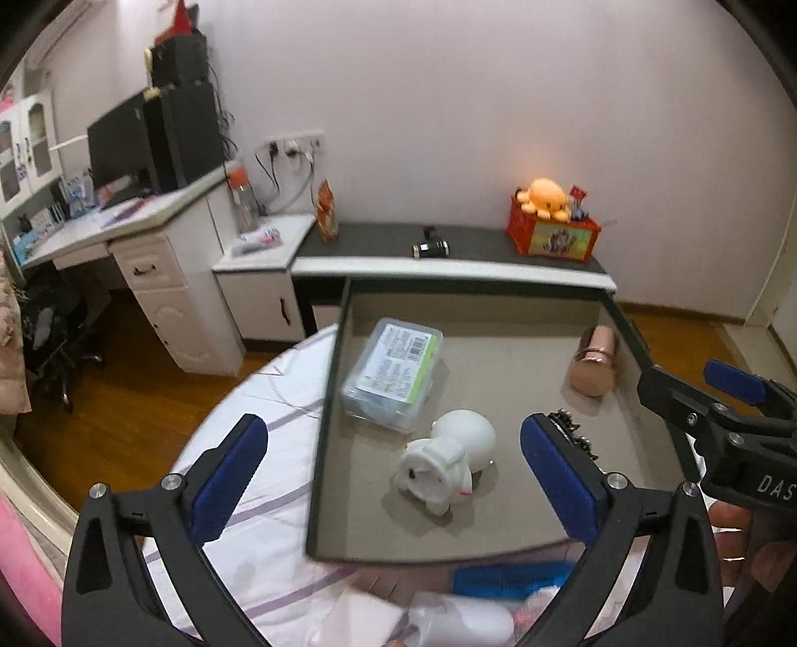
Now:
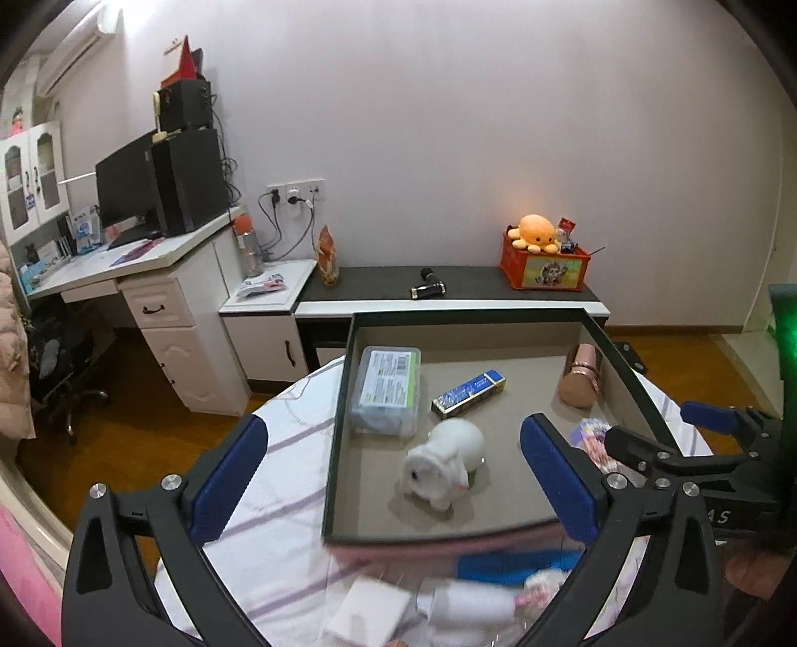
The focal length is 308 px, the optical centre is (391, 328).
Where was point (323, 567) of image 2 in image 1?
[308, 572]
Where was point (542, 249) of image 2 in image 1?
[551, 216]
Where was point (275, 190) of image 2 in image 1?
[273, 143]
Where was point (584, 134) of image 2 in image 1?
[601, 104]
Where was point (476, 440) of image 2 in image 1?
[486, 437]
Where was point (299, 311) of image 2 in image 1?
[296, 268]
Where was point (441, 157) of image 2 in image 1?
[450, 113]
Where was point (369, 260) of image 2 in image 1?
[370, 216]
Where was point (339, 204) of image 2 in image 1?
[340, 158]
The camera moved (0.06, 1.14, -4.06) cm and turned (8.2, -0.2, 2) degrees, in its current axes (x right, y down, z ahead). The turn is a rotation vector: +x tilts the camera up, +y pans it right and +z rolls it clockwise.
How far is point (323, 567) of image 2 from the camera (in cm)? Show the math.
In image 1: (308, 572)
Lens distortion: too large to triangulate
Depth ≈ 16.8 cm
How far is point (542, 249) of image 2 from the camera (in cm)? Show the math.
In image 1: (551, 216)
Lens distortion: too large to triangulate
Depth ≈ 101.2 cm
